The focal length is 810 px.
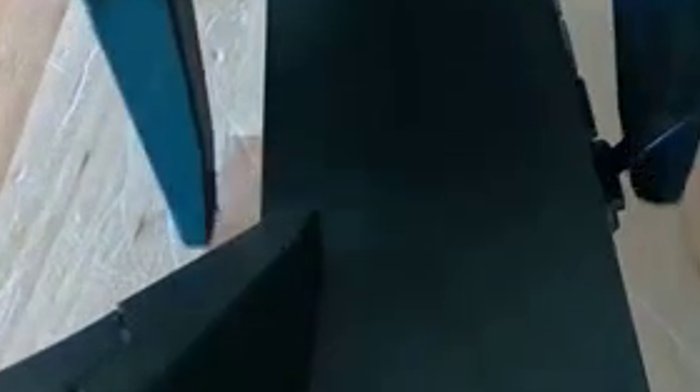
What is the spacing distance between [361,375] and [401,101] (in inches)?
1.64

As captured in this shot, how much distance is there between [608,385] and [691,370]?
0.07 meters

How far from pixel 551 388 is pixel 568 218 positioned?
24 mm

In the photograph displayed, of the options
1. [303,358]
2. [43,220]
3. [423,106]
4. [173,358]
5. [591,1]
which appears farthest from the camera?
[591,1]

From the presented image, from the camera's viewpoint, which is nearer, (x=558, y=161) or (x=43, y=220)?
(x=558, y=161)

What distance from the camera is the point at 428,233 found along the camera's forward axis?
110mm

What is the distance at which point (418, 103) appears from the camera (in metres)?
0.12

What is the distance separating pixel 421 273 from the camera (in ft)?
0.35

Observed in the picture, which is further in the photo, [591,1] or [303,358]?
[591,1]

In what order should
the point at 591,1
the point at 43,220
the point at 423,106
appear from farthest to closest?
the point at 591,1 → the point at 43,220 → the point at 423,106

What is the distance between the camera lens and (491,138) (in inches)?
4.64

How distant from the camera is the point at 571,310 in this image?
10.5 centimetres

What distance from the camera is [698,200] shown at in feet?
0.60

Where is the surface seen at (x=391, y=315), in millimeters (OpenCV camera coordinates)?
(6, 15, 105)

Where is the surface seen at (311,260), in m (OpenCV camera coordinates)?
(-0.004, 0.008, 0.102)

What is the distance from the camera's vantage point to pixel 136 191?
18.0 centimetres

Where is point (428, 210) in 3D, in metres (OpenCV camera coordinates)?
(0.011, 0.002, 0.112)

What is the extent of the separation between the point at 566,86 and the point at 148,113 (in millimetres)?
62

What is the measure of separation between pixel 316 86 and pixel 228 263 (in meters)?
0.04

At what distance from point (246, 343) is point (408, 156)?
0.144ft

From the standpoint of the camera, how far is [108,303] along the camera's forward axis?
0.17 m

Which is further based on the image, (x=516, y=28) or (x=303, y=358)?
(x=516, y=28)

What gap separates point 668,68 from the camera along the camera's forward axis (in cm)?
12.0
